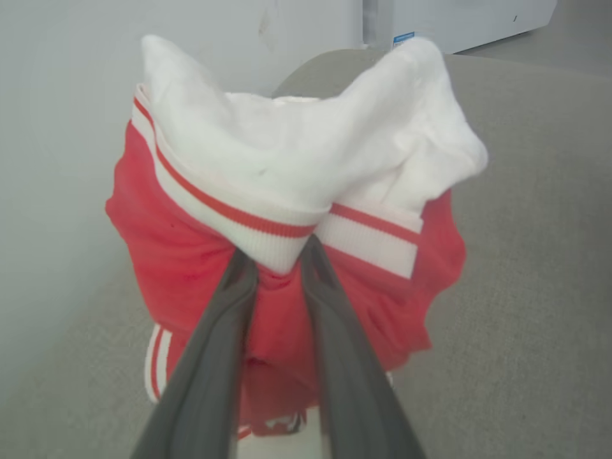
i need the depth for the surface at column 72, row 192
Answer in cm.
39.4cm
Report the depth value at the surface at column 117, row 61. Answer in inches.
15.2in
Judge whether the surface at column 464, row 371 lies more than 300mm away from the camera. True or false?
False
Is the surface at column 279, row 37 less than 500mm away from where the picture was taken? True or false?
False
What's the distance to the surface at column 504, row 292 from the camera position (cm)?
25.4cm
